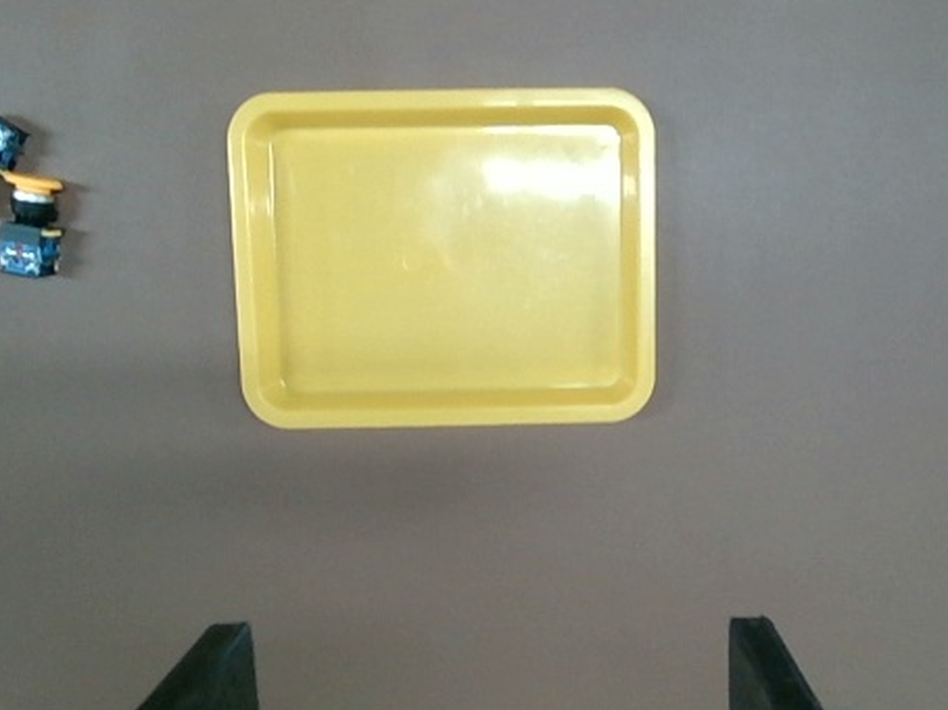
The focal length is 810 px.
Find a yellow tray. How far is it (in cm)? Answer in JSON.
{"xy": [445, 268], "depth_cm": 66.8}
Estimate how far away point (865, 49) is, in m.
0.654
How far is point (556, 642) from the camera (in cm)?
70.6
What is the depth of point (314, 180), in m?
0.657
